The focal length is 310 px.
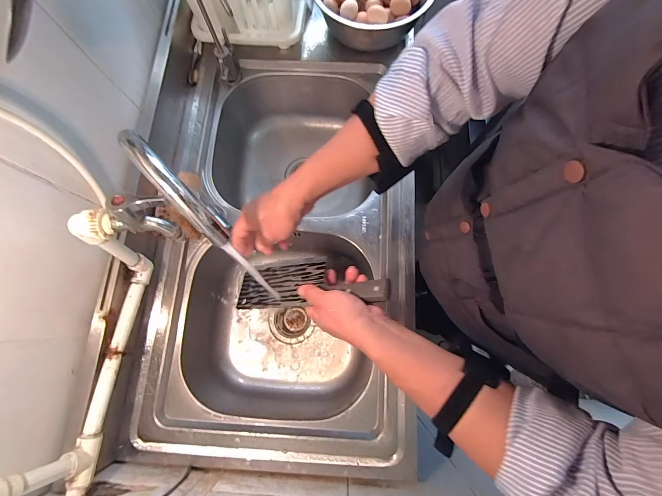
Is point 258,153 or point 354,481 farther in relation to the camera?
point 258,153

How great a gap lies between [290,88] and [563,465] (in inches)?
31.09

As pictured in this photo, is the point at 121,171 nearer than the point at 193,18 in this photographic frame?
Yes

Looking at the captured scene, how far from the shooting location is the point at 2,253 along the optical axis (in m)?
0.377

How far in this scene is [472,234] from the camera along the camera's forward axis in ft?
1.183

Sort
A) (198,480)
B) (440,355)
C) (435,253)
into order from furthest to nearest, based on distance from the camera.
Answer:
1. (198,480)
2. (435,253)
3. (440,355)

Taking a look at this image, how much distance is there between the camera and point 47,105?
1.345ft

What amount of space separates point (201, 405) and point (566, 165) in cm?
60.2

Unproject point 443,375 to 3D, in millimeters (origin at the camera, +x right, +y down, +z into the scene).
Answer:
(120, 134, 331)

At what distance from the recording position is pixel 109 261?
1.633 ft

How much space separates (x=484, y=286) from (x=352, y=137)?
9.07 inches

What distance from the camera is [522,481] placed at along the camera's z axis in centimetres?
26.0

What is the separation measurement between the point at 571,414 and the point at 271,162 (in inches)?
29.99

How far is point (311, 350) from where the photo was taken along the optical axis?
717 mm

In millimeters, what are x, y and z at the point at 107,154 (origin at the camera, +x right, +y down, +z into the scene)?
(-357, -150, 502)

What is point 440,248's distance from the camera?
15.62 inches

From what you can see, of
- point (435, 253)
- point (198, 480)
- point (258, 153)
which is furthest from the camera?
point (258, 153)

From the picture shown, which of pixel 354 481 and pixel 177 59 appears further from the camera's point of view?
pixel 177 59

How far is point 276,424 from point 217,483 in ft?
0.367

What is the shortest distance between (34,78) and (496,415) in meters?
0.657

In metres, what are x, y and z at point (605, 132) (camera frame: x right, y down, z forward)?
(0.164, -0.069, 0.183)

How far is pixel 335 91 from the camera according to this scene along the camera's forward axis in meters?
0.727

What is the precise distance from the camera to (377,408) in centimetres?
54.1
